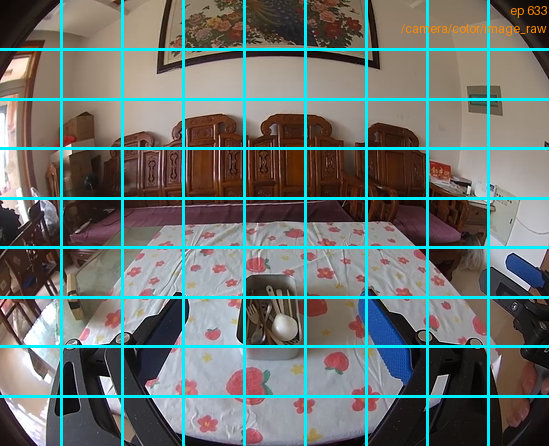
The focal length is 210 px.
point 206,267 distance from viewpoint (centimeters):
63.4
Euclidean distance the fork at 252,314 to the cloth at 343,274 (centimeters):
29.7
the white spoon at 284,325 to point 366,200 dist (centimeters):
93.5
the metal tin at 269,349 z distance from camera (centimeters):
33.6
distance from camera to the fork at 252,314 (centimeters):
45.2
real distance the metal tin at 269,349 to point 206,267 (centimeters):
37.6
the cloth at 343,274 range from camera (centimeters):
59.5
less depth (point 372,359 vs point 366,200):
point 372,359
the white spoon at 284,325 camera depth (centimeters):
39.6
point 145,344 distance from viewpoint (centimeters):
6.5
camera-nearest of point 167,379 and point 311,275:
point 167,379
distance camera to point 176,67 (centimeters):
116.2
